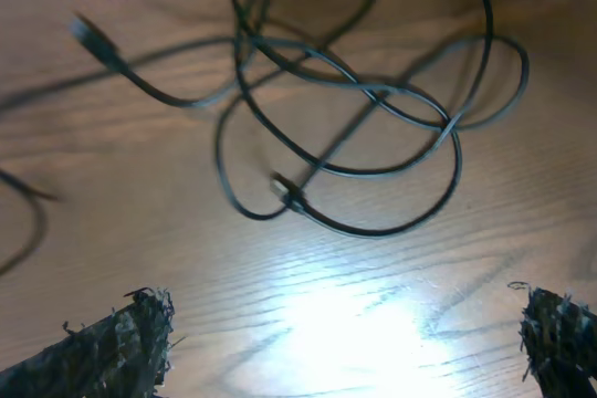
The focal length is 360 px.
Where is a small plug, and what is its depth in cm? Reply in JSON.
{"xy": [91, 37], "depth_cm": 27.9}
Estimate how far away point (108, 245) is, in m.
0.30
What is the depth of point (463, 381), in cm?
31.7
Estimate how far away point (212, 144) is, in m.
0.29
